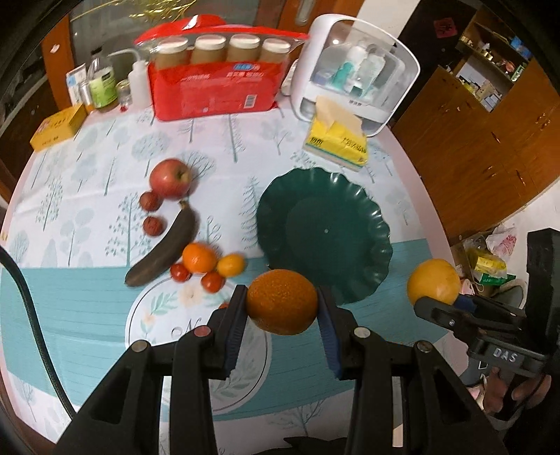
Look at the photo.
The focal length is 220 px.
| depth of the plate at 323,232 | 0.35 meters. |
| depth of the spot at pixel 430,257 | 0.40 meters. |
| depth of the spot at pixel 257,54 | 0.30 meters. |
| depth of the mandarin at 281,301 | 0.10 meters. |
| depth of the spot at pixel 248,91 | 0.38 meters. |
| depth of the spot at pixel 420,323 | 0.33 meters. |
